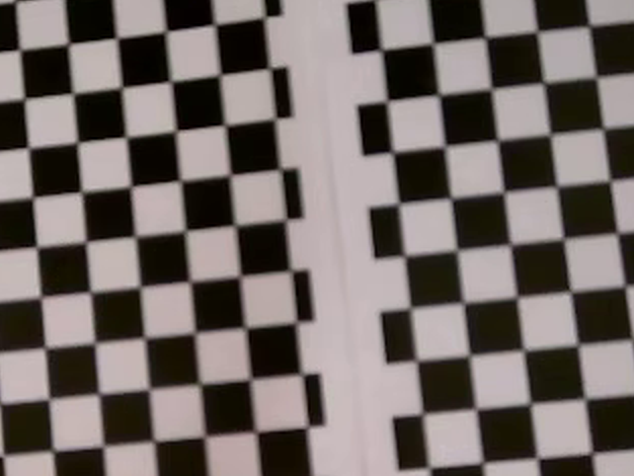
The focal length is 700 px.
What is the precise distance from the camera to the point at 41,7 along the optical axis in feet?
0.293

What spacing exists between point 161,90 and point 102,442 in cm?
4.5

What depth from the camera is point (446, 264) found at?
0.295 ft

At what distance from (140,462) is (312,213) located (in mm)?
38

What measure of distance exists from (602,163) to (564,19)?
19 millimetres

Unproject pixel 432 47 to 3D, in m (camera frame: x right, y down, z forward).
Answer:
(0.014, -0.024, 0.092)

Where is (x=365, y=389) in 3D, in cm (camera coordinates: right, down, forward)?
(0.6, 1.9, 8.8)

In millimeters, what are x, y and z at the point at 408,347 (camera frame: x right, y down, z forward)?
(11, 14, 89)

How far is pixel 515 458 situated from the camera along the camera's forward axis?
8.9 centimetres

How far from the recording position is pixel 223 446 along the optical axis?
0.282 feet

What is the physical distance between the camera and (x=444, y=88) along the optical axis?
9.2 cm

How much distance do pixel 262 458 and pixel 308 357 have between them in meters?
0.014

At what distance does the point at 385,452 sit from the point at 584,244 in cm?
3.6

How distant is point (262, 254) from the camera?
88mm

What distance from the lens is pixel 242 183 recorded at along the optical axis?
8.9 centimetres

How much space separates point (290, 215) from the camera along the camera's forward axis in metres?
0.089

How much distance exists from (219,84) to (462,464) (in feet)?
0.186

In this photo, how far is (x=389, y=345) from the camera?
0.089 meters
